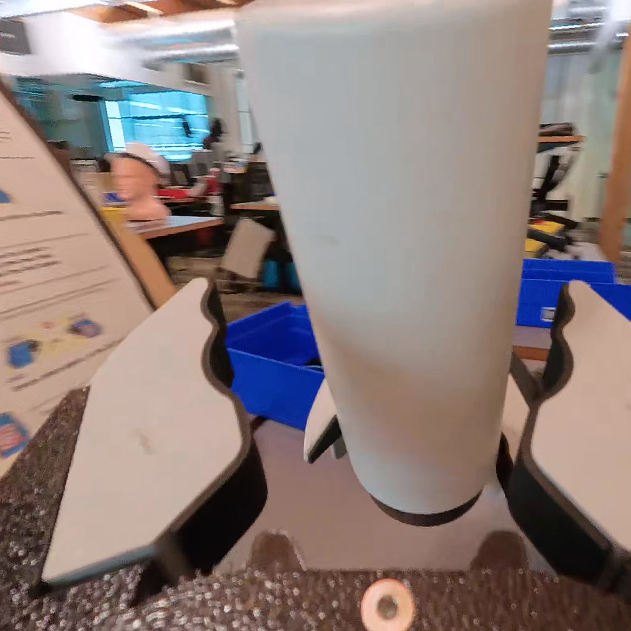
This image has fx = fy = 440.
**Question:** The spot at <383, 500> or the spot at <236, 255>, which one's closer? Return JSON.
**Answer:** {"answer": "spot at <383, 500>"}

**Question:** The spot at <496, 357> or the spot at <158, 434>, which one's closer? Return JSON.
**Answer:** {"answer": "spot at <158, 434>"}

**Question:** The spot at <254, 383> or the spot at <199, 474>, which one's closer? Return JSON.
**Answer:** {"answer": "spot at <199, 474>"}

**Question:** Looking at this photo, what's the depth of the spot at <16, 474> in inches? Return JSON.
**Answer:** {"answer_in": 3.1}

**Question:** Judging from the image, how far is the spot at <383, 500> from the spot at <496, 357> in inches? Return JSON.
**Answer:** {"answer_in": 3.4}

